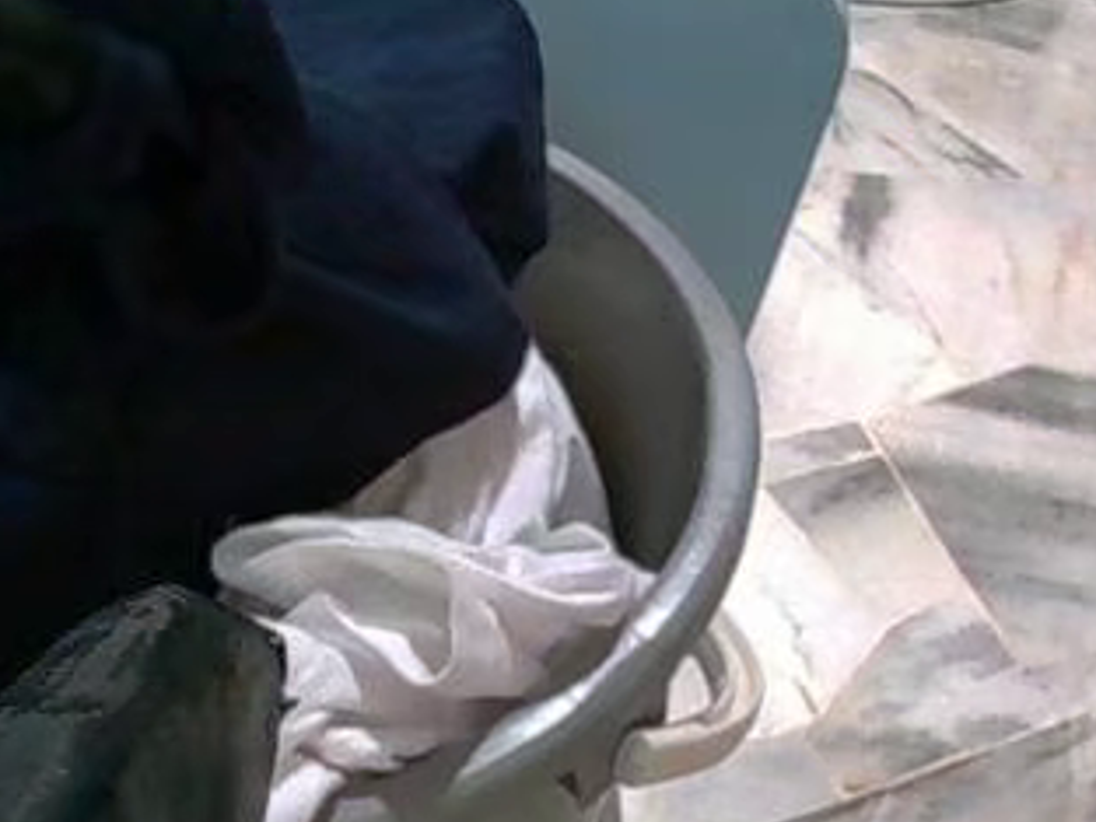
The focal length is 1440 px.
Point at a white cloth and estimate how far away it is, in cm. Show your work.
Location: (467, 585)
Edge pixels: (308, 516), (469, 737)
Span in pixels = √((469 − 308)² + (737 − 516)²) = 273 px
True span ≈ 6.3 cm
Distance from the camera = focal length × true span / span in pixels = 1440 × 6.3 / 273 = 33.2 cm
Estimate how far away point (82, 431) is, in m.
0.296
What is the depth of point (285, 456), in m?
0.331
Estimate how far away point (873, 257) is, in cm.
144.8
